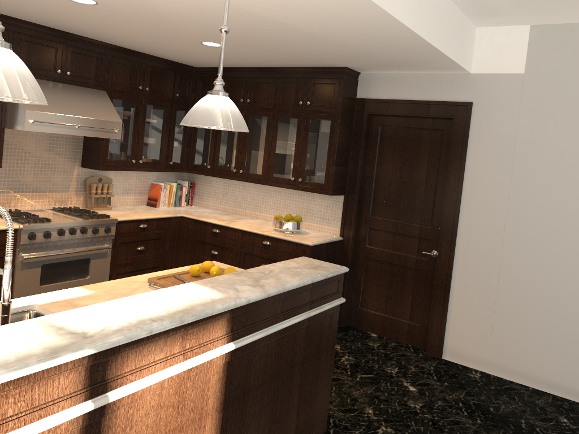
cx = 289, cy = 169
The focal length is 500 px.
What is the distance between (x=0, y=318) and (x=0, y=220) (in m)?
2.80

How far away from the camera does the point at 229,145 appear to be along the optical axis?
560cm

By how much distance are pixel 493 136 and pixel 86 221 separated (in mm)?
3674

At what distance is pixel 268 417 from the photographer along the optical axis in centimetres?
245

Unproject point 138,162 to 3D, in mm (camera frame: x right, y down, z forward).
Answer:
(-1616, -79, 5355)

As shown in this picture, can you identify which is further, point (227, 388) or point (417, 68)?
point (417, 68)

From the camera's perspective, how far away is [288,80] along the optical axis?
204 inches

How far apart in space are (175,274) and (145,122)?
279 centimetres

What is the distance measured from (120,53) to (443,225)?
356 centimetres

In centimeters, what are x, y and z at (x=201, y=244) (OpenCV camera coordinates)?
(-96, 81, 540)

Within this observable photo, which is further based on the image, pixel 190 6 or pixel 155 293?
pixel 190 6

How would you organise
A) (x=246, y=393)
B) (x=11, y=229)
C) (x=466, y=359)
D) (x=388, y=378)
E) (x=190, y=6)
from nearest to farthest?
(x=11, y=229) → (x=246, y=393) → (x=190, y=6) → (x=388, y=378) → (x=466, y=359)

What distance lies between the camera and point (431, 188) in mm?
4724

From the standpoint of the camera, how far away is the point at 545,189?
4101 mm

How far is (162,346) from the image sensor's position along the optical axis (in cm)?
180

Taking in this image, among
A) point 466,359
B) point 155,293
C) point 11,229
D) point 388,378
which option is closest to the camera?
point 11,229

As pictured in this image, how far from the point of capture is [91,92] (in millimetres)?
4756

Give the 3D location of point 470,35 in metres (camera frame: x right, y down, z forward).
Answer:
(1.57, -1.16, 4.31)

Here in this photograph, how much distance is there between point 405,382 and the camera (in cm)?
397

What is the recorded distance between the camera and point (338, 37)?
361 cm

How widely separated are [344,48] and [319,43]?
238mm

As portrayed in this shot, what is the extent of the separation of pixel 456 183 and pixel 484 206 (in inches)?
12.1

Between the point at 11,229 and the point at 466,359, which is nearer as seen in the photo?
the point at 11,229
